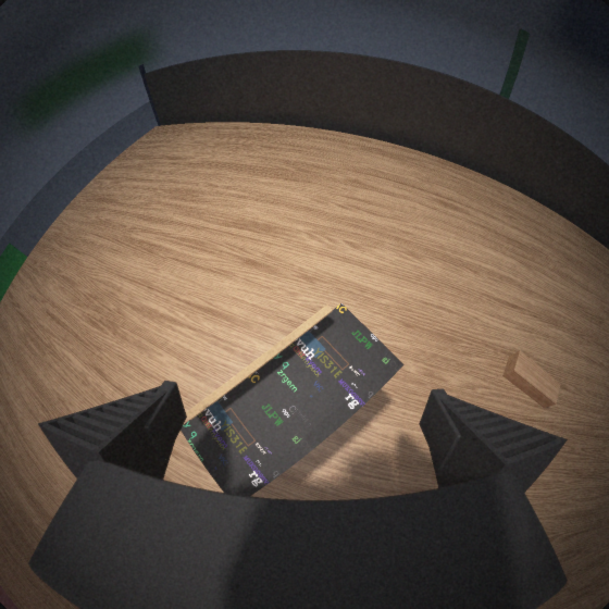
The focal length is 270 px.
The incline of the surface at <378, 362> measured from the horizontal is 0°.
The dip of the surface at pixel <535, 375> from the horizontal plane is 0°.
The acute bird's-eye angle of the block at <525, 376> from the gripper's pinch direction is 36°.
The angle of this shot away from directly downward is 28°.
